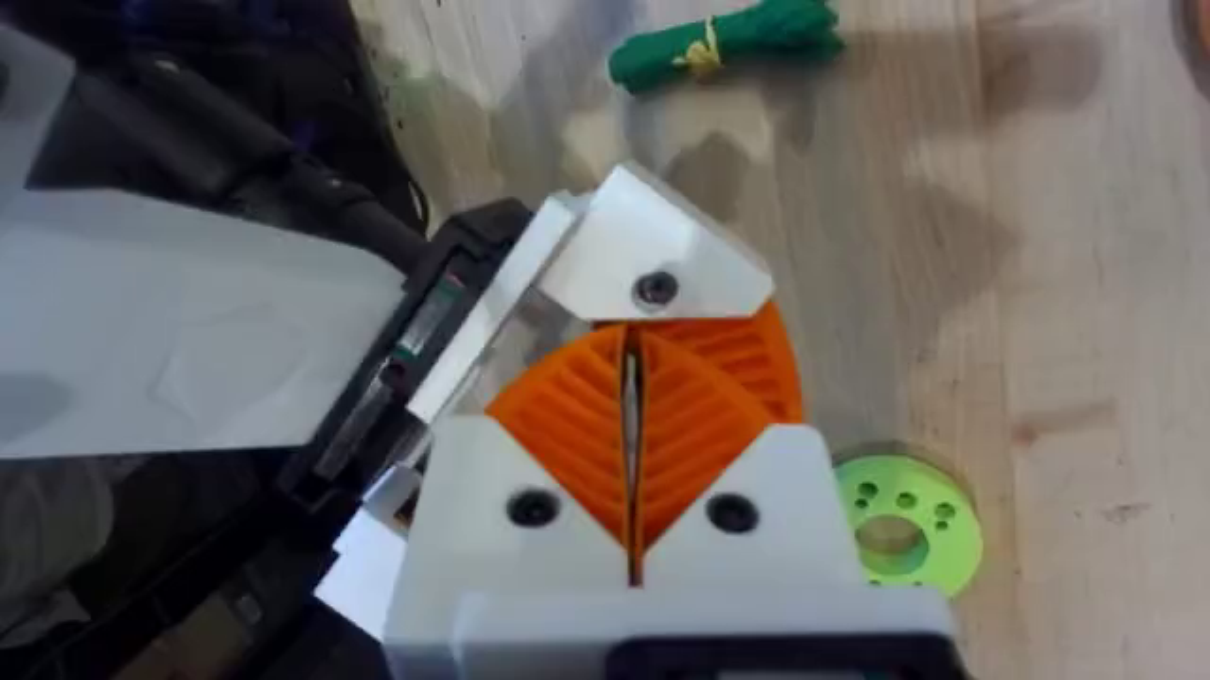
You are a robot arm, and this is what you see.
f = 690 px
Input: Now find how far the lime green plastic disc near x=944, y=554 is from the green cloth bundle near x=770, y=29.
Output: 27.2 cm
